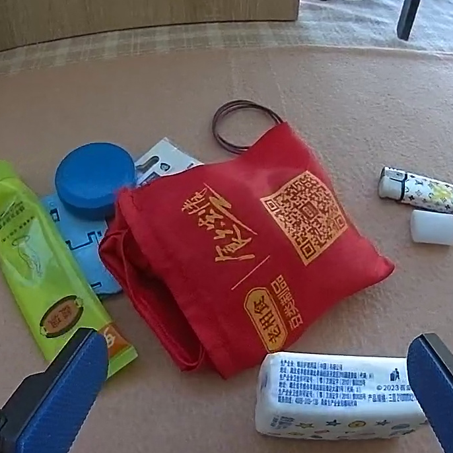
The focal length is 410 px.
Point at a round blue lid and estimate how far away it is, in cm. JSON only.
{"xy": [88, 177], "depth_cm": 22.5}
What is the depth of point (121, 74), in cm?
31.1
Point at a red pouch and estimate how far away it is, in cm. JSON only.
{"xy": [231, 255], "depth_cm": 17.6}
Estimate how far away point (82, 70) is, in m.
0.31
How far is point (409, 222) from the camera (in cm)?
24.9
